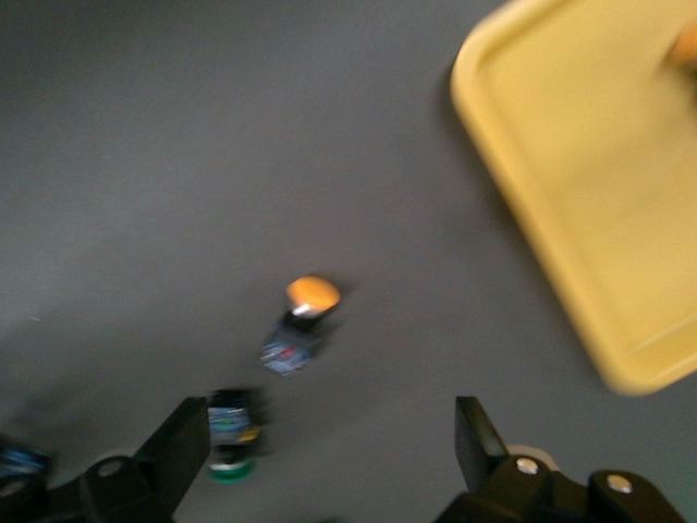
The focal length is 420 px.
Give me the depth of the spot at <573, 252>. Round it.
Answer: About 35 cm from the camera.
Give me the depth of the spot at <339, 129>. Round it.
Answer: About 33 cm from the camera.
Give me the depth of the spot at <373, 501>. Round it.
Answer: About 43 cm from the camera.
